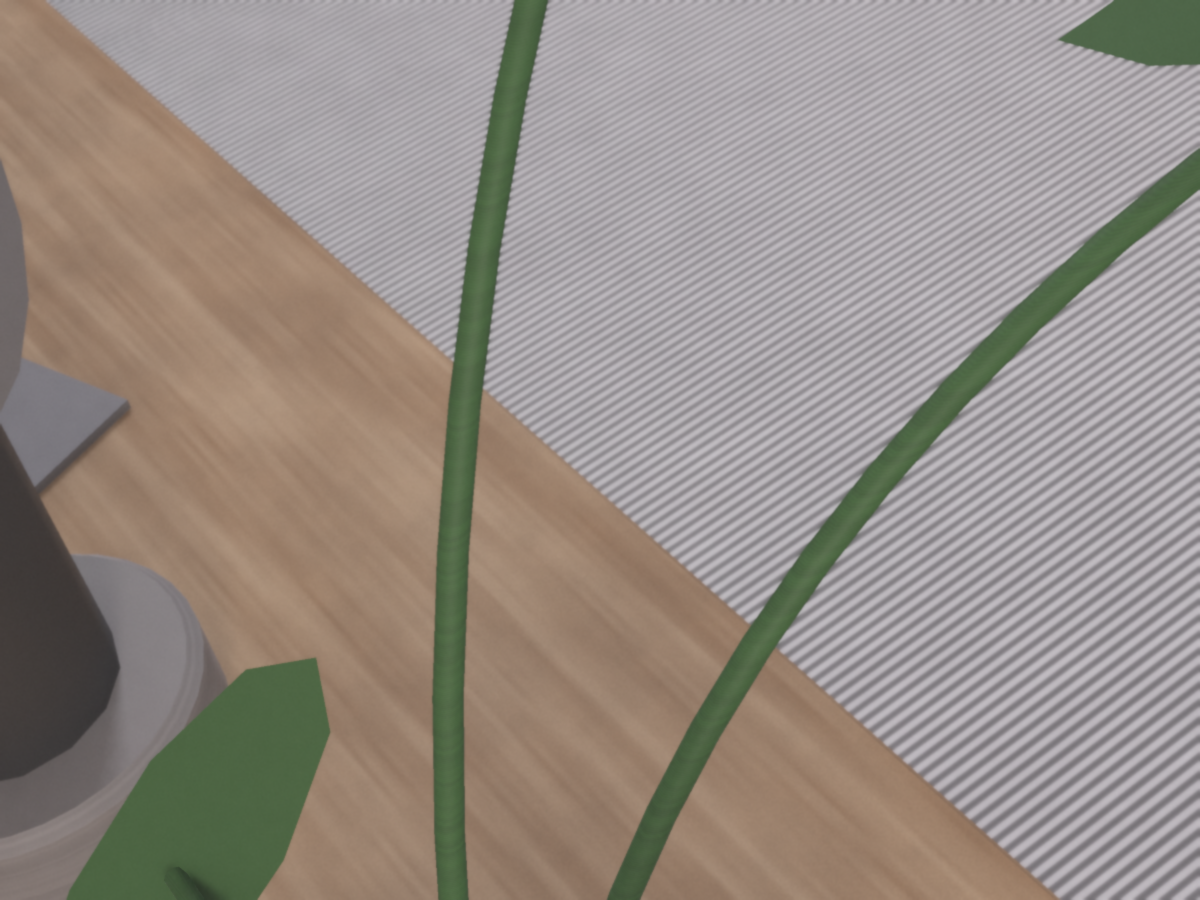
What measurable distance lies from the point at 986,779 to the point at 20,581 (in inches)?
43.00

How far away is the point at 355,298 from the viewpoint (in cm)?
78.7

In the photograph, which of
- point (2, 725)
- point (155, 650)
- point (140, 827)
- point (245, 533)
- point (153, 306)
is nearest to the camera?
point (140, 827)

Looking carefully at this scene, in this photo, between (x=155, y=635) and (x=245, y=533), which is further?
(x=245, y=533)

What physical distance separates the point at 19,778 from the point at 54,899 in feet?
0.12

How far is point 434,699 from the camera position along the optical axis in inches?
10.39

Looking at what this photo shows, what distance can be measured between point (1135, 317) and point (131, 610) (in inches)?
54.22

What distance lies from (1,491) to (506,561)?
17.2 cm

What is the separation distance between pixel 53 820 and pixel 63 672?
0.133 feet

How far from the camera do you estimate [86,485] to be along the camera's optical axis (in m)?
0.74

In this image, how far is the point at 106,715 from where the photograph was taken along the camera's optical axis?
24.18 inches

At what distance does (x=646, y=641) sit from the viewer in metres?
0.64

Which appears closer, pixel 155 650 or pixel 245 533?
pixel 155 650

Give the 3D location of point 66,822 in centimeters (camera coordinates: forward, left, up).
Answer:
(59.1, 14.6, -10.2)

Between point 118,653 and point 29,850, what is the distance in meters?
0.07

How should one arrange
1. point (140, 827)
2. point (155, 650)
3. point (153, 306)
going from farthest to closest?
1. point (153, 306)
2. point (155, 650)
3. point (140, 827)

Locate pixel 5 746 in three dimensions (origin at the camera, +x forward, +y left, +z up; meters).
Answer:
(0.595, 0.164, -0.082)

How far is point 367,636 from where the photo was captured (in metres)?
0.67

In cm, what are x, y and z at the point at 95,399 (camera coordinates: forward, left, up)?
(76.8, 18.0, 1.8)

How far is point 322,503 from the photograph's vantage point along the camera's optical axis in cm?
71.2

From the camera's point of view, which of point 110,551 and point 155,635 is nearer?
point 155,635

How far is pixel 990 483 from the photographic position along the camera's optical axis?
1762 millimetres

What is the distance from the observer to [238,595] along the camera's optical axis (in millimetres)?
689
